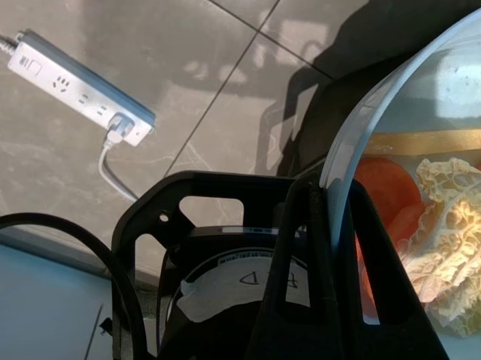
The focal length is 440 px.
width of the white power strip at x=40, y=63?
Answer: 2.4 inches.
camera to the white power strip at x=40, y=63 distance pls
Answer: 24.1 inches.
